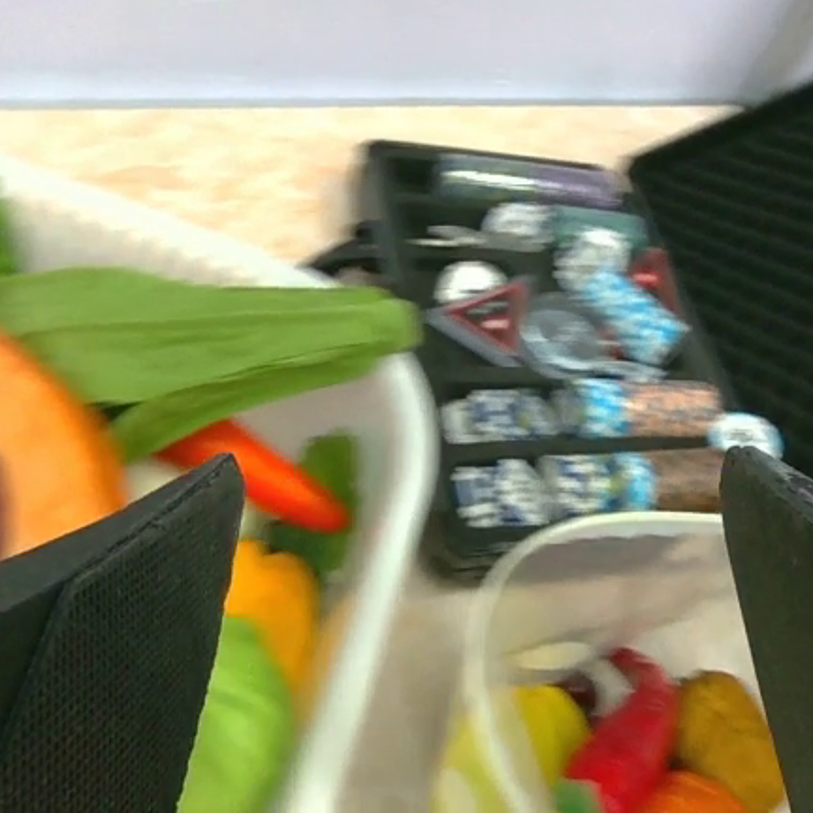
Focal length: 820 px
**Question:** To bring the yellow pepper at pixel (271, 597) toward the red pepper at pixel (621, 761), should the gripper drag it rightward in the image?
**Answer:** Yes.

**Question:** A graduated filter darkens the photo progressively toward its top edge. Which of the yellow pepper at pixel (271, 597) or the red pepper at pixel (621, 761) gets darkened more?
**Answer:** The yellow pepper.

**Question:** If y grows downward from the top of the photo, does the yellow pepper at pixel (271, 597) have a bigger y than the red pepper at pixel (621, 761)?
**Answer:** No.

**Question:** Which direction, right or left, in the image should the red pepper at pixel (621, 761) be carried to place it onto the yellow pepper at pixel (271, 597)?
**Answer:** Left.

